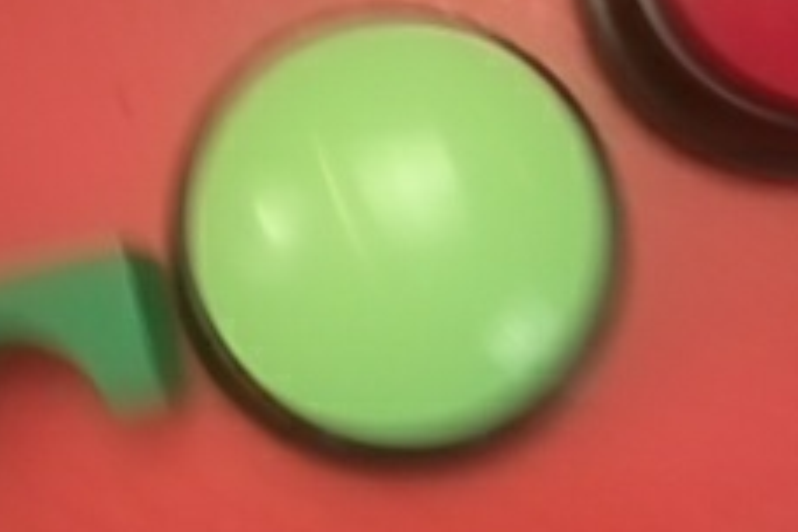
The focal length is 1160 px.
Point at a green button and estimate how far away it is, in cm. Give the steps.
Position in the image: (397, 197)
Opposite edges: (183, 234), (614, 234)
Size in the image = 614 - 183 = 431 px
Actual size: about 7.4 cm
Distance = focal length * actual size / size in the image = 1160 * 7.4 / 431 = 19.9 cm
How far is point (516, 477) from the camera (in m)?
0.229
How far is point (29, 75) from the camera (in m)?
0.232
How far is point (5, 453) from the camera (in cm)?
22.9
